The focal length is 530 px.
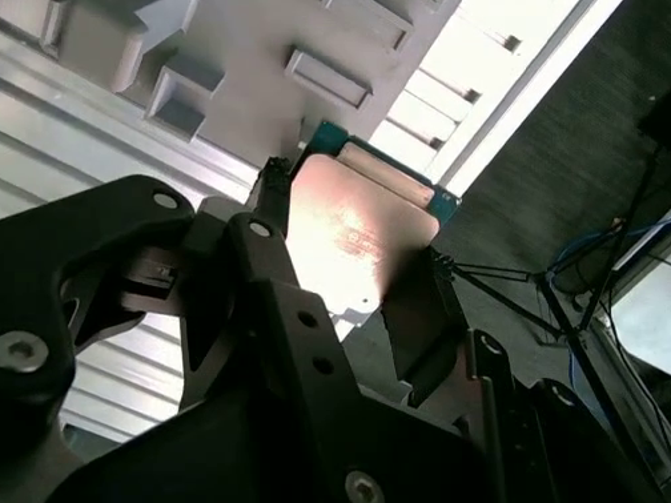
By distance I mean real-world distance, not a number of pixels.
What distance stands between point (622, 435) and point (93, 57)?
1.003m

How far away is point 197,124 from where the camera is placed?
0.352 m

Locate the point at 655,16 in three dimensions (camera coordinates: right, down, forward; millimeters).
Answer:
(655, -481, 1118)

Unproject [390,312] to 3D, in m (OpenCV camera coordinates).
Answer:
(0.016, 0.018, 0.153)

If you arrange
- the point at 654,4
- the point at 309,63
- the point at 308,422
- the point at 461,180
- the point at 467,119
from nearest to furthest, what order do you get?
the point at 308,422 → the point at 309,63 → the point at 467,119 → the point at 461,180 → the point at 654,4

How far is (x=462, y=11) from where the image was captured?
0.338 m

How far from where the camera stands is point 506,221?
139.0cm

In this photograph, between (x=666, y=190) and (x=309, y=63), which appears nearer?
(x=309, y=63)

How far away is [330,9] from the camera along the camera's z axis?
1.050 feet

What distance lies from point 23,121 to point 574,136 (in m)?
1.194

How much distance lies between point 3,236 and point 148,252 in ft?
0.089

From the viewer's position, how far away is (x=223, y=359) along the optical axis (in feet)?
0.296

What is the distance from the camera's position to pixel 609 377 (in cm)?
109.5

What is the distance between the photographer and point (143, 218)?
0.095m

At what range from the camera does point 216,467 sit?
0.211 feet

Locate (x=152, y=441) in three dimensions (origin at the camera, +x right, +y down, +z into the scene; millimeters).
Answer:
(-23, 24, 64)

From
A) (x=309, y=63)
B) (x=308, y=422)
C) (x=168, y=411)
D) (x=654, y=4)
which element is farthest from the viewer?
(x=654, y=4)

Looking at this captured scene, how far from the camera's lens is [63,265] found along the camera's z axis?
7.7 cm

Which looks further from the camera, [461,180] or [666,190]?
[666,190]

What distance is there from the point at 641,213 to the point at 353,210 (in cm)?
141.5

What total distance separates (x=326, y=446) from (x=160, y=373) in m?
0.488

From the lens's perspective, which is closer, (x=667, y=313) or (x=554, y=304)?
(x=554, y=304)

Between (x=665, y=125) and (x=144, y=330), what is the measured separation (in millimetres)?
1204
